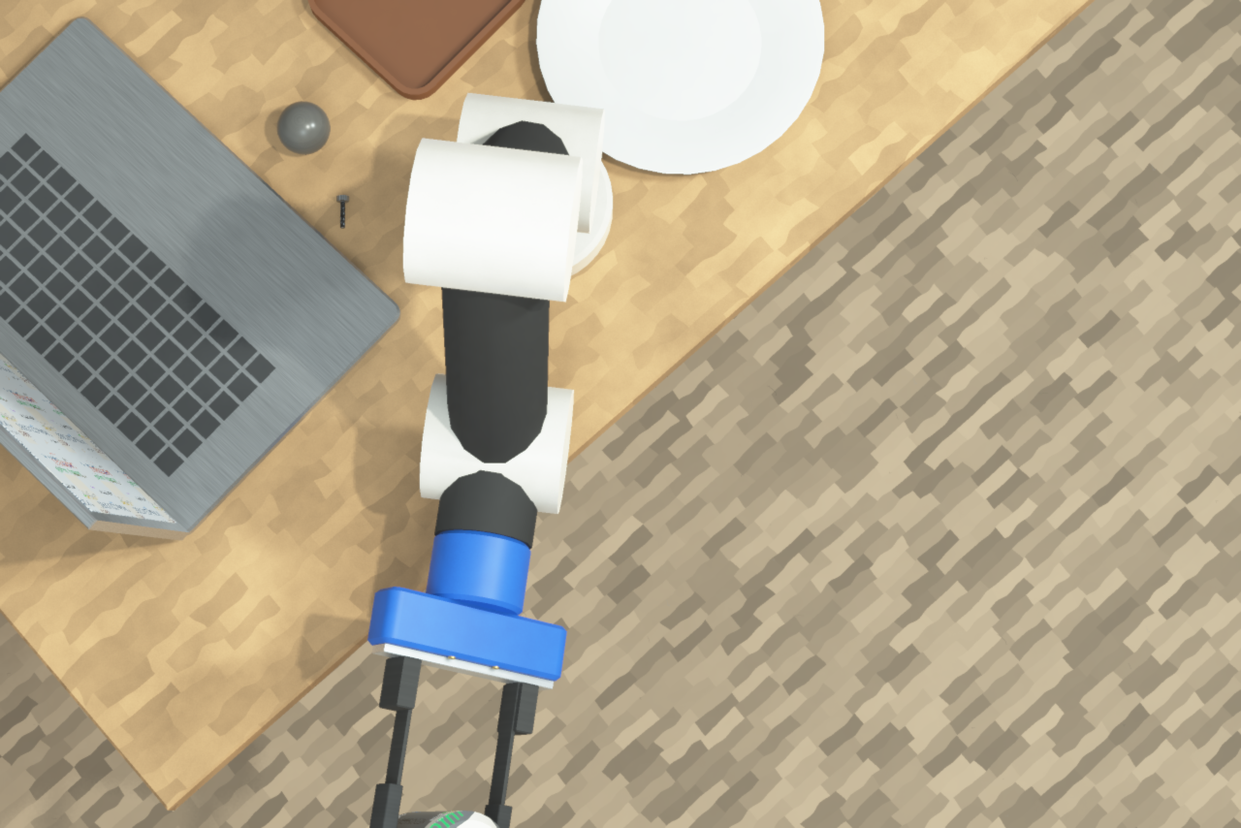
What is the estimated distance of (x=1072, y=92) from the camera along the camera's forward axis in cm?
257.6

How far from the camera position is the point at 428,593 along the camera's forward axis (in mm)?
1466

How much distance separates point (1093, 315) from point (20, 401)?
1.391 meters

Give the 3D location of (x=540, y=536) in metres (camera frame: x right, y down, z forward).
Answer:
(-0.090, 0.138, 2.481)

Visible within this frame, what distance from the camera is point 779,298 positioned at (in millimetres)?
2531

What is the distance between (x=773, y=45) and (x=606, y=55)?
127mm

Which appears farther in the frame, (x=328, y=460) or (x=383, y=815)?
(x=328, y=460)

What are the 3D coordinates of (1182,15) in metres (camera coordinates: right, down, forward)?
(0.660, -0.469, 2.593)

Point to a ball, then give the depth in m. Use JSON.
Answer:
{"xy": [303, 127], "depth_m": 1.627}

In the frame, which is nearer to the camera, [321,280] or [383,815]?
[383,815]

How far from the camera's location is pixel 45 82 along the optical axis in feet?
5.451

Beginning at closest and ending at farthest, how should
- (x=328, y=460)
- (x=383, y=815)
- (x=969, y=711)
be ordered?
(x=383, y=815), (x=328, y=460), (x=969, y=711)

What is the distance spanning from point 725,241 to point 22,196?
1.724 feet

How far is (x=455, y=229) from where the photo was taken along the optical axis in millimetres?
1276

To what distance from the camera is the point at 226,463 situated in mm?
1609

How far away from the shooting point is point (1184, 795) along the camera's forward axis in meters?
2.430

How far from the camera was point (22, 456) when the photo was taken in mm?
1401

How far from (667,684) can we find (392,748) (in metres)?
1.020
